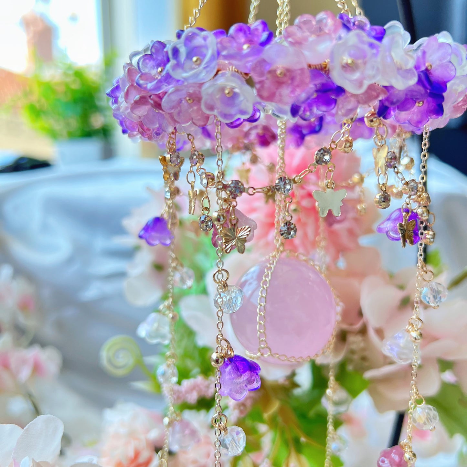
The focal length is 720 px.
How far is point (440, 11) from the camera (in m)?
0.288
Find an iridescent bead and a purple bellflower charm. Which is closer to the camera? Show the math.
Iridescent bead: at (155, 329), depth ~ 22.0 cm
Purple bellflower charm: at (239, 377), depth ~ 17.3 cm
Comparison: 17.3 < 22.0
Closer to the camera: purple bellflower charm
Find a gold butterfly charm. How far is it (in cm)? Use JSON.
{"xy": [329, 201], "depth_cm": 18.0}
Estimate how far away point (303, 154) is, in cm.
22.7
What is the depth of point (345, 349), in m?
0.221
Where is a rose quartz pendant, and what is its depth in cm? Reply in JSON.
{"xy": [287, 309], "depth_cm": 18.9}
